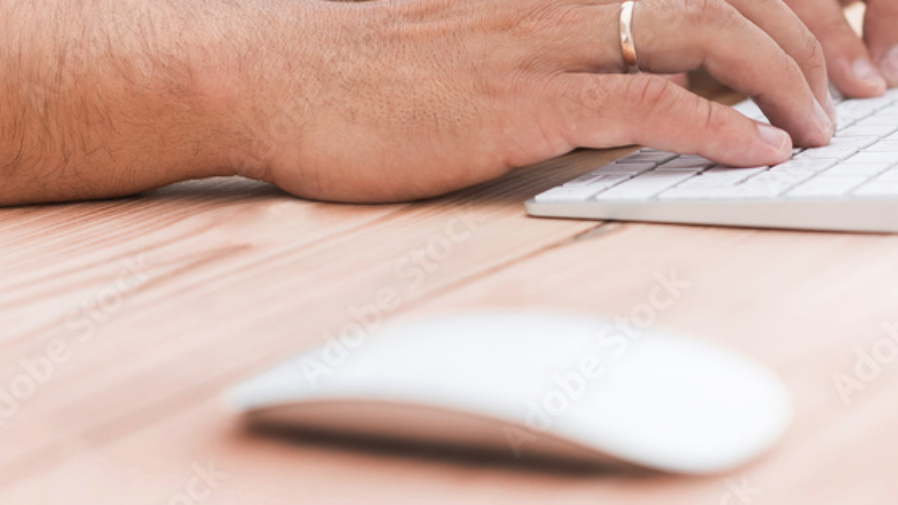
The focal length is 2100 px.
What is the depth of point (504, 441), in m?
0.456
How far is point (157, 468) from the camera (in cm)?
47.2
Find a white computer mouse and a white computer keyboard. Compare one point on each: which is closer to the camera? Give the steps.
White computer mouse: pixel (529, 393), depth ≈ 45.4 cm
White computer keyboard: pixel (877, 148), depth ≈ 64.8 cm
Comparison: 45.4 < 64.8
Closer to the camera: white computer mouse
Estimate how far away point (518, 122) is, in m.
0.645
